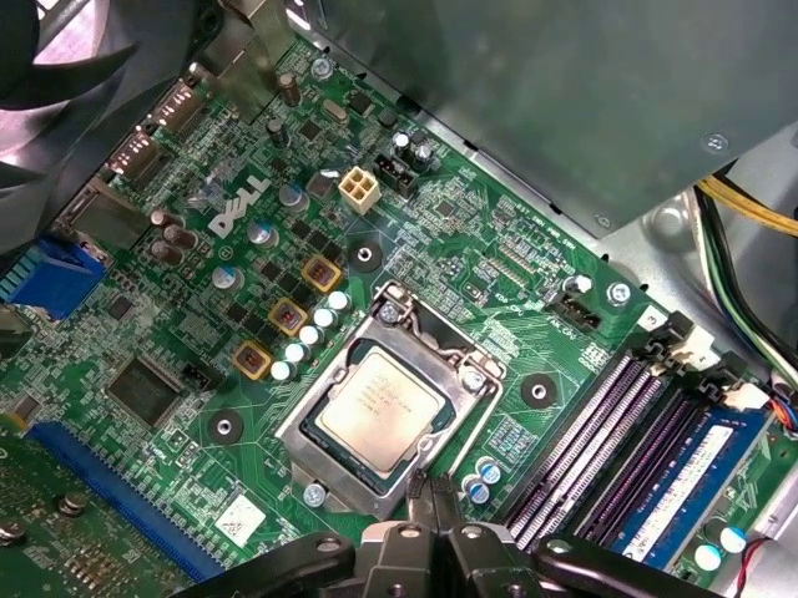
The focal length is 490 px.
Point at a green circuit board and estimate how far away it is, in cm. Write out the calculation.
Position in the image: (464, 242)
Endpoints: (182, 527), (459, 153)
Size in pixels = sqrt((459 - 182)^2 + (527 - 153)^2) = 465 px
Real size: about 15.9 cm
Distance = focal length * real size / size in pixels = 490 * 15.9 / 465 = 16.8 cm
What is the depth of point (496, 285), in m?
0.171
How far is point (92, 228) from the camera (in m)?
0.151
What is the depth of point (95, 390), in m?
0.168
